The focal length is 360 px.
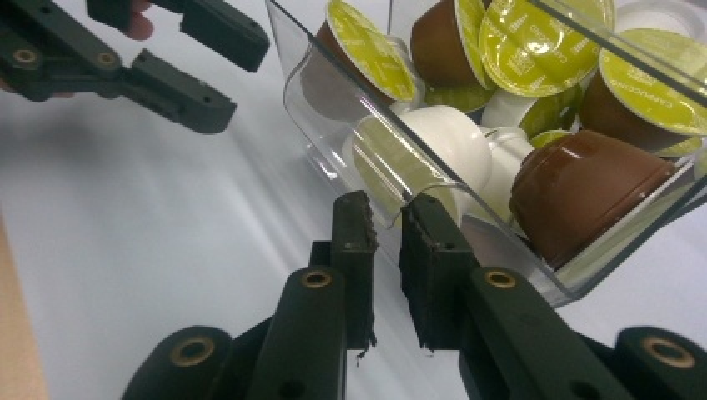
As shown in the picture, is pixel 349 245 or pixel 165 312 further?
pixel 165 312

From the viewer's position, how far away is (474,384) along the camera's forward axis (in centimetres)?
6.7

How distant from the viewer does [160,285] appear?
187 millimetres

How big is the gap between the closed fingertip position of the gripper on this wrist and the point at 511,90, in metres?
0.10

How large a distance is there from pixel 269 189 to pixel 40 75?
11.2cm

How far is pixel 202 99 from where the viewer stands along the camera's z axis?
146 mm

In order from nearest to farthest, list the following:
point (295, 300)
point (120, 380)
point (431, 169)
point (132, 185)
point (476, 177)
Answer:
point (295, 300)
point (431, 169)
point (476, 177)
point (120, 380)
point (132, 185)

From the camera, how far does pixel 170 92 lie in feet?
0.47

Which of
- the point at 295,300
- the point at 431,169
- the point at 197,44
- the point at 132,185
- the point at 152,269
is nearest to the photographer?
the point at 295,300

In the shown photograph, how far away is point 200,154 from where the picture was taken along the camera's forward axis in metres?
0.23

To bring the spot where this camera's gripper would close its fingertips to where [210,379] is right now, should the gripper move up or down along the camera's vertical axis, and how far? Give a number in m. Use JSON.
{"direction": "down", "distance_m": 0.018}

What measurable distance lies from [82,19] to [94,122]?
0.388ft

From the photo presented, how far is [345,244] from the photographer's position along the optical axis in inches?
3.04

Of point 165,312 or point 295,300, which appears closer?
point 295,300

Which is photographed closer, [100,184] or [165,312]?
[165,312]

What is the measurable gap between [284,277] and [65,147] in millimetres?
173

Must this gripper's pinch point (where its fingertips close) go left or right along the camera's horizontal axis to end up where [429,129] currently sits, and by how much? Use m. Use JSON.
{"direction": "right", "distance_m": 0.019}

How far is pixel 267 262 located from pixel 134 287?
69 mm

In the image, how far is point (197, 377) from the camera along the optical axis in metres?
0.05

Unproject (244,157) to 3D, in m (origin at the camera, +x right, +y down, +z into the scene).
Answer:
(-0.068, -0.026, 0.227)

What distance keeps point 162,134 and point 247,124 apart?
56 millimetres

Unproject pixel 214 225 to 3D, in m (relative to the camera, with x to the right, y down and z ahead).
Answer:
(-0.078, 0.015, 0.203)

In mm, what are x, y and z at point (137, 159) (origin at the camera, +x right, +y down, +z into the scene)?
(-136, -25, 227)

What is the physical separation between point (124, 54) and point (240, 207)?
0.567ft

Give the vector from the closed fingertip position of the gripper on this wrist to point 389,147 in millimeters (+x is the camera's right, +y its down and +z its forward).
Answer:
(3, -23, 3)

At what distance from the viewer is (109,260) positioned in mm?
194

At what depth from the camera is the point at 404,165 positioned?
0.366 ft
